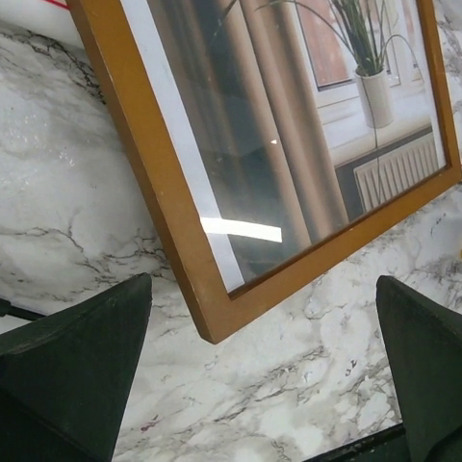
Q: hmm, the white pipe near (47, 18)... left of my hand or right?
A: My answer: left.
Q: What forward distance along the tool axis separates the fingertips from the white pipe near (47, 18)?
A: Around 12.6 cm to go.
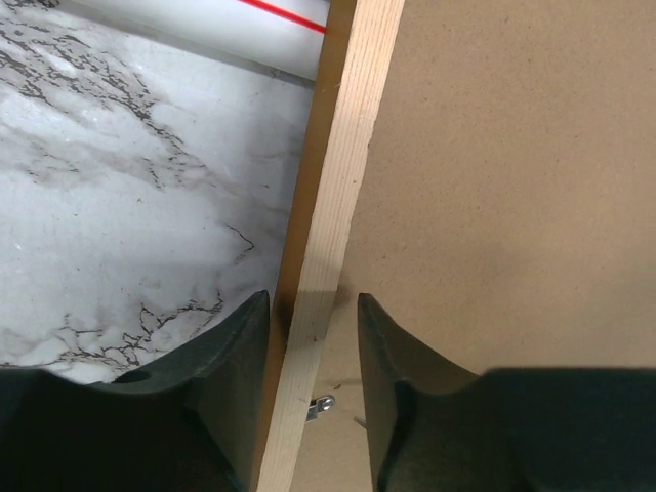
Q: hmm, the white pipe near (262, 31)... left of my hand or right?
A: My answer: left.
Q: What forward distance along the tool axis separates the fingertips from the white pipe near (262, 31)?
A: Around 5.0 cm to go.
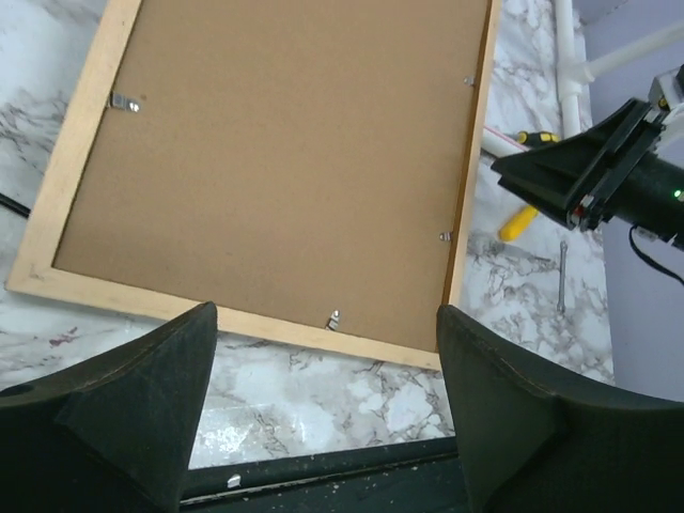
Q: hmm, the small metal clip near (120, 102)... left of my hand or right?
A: My answer: left.
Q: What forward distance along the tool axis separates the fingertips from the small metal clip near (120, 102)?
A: Around 13.9 cm to go.
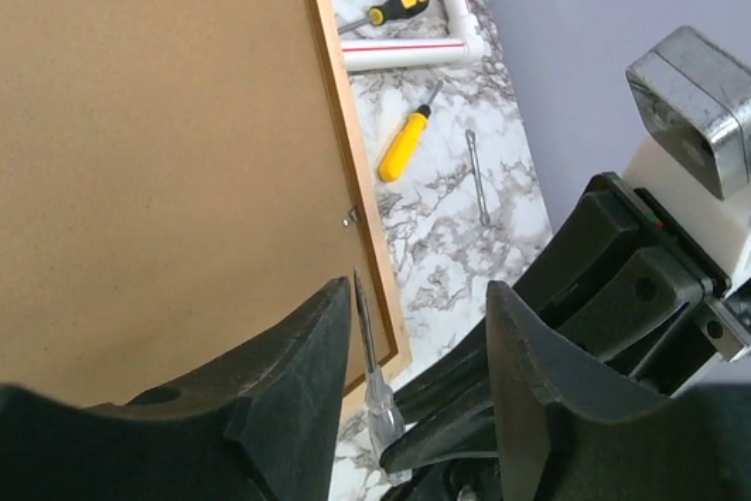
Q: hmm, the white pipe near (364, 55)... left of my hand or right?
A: My answer: left.
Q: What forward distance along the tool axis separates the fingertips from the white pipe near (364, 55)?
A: Around 31.1 cm to go.
